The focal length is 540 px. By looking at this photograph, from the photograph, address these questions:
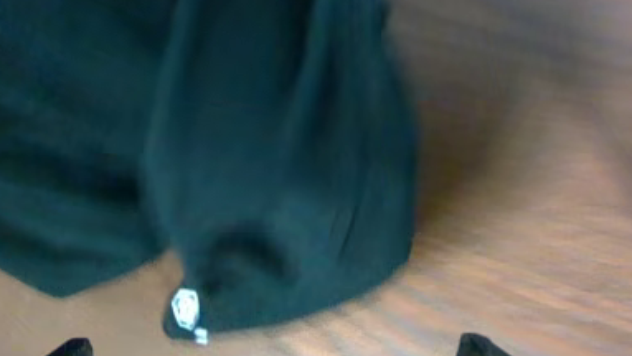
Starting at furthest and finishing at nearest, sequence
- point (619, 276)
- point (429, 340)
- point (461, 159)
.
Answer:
point (461, 159) > point (429, 340) > point (619, 276)

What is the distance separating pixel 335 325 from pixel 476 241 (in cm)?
8.7

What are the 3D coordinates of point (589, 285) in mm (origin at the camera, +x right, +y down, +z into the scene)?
(123, 49, 252)

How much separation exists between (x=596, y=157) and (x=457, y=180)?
6.5cm

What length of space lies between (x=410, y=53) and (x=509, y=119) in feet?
0.240

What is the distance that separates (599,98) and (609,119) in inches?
0.49

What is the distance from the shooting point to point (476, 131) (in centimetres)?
29.6

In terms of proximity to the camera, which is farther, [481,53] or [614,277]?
[481,53]

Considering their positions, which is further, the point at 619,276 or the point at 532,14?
the point at 532,14

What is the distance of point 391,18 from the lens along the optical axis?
340 mm

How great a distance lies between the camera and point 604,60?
0.279 metres

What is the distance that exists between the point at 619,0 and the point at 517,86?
6.4 cm

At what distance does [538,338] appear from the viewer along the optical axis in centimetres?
25.3

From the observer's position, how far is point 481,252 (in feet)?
0.903

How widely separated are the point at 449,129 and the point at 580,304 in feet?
0.356

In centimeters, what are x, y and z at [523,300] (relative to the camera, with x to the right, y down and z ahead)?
(9.8, 5.8, 26.1)

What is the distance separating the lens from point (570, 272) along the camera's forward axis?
256 millimetres

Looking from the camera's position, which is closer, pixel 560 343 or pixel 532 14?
pixel 560 343

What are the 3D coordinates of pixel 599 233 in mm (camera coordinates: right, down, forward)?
(130, 25, 256)

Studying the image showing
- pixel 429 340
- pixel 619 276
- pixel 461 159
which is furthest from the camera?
pixel 461 159

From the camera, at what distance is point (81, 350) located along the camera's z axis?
0.088 metres

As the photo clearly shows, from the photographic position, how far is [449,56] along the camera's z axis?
0.316m

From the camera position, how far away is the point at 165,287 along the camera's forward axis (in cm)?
35.1
